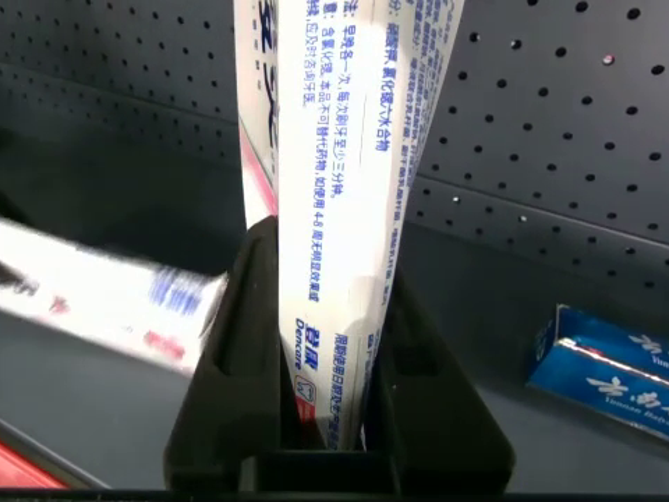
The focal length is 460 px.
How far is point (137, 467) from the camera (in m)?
0.267
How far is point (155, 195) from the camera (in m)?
0.445
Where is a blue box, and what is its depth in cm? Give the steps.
Location: (637, 370)
Opposite edges: (626, 422), (659, 340)
Size in pixels = √((659 − 626)² + (422 − 340)²) = 88 px
True size ≈ 5.6 cm
Depth = focal length × true size ÷ size in pixels = 460 × 5.6 ÷ 88 = 29.3 cm
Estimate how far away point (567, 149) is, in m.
0.326
